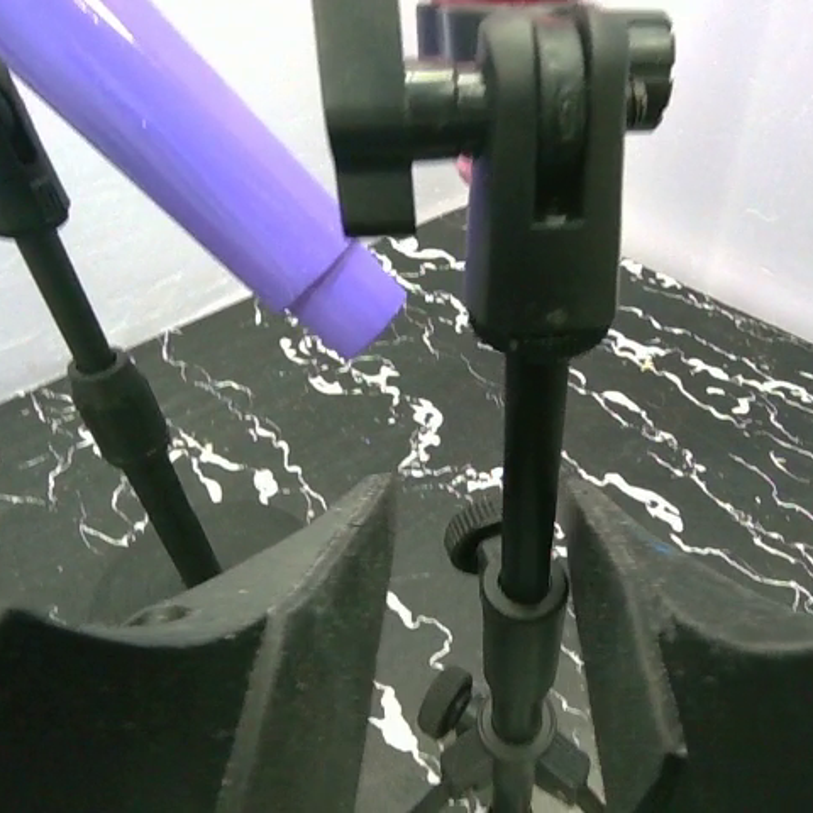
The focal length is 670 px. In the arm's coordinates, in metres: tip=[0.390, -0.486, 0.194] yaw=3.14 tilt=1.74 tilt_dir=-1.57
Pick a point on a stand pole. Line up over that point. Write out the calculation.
Stand pole: pixel (534, 441)
Going straight down, the gripper lands at: (478, 524)
Offset right in the image: about 0.009 m
Offset up in the image: about -0.024 m, after correcting for the viewing angle (in raw pixels, the point is above the landing spot)
Image right, in the arm's axes = (cos(yaw), sin(yaw)) = (cos(3.14), sin(3.14)) = (-1.000, 0.002)
Image up, in the arm's axes = (-sin(yaw), cos(yaw)) = (-0.002, -1.000)
Move = offset right * image right + offset up * image up = 0.009 * (-1.000, 0.002) + (-0.024) * (-0.002, -1.000) = (-0.009, 0.024) m
Goal = tip + move = (0.390, -0.486) + (-0.009, 0.024) = (0.381, -0.462) m
Distance to move = sqrt((-0.009)^2 + 0.024^2) = 0.026 m
Lined up to begin with (within 0.02 m)? 0.026 >= 0.02, so no
